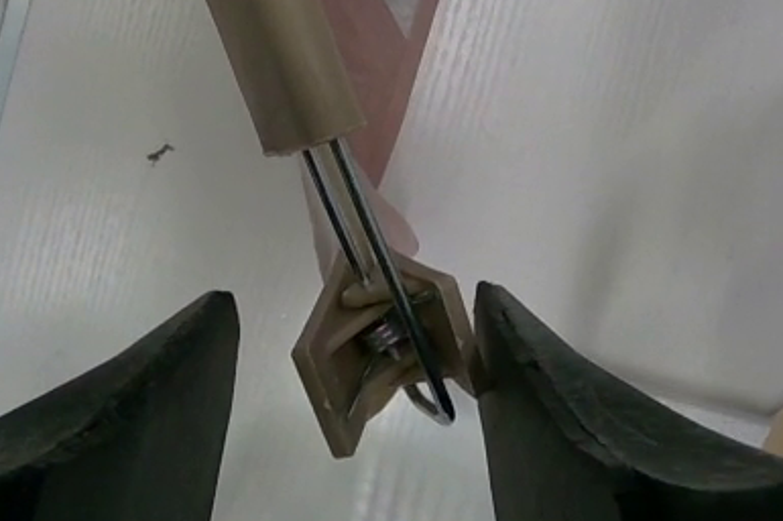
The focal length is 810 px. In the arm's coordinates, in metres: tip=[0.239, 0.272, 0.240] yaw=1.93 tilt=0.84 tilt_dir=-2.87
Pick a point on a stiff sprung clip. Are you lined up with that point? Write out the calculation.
Stiff sprung clip: at (389, 346)
Where the gripper would land if lowered vertically: (354, 302)
Error right in the image ≈ 0.005 m
Error up in the image ≈ -0.006 m
Image right, in the arm's axes = (cos(yaw), sin(yaw)) = (cos(1.93), sin(1.93)) = (-0.352, 0.936)
Image up, in the arm's axes = (-sin(yaw), cos(yaw)) = (-0.936, -0.352)
Move = error right * image right + error up * image up = 0.005 * (-0.352, 0.936) + (-0.006) * (-0.936, -0.352) = (0.004, 0.007) m
New position = tip + move = (0.239, 0.272) + (0.004, 0.007) = (0.243, 0.279) m
Distance to move = sqrt(0.004^2 + 0.007^2) = 0.008 m
Lined up (within 0.02 m)? 0.008 < 0.02, so yes
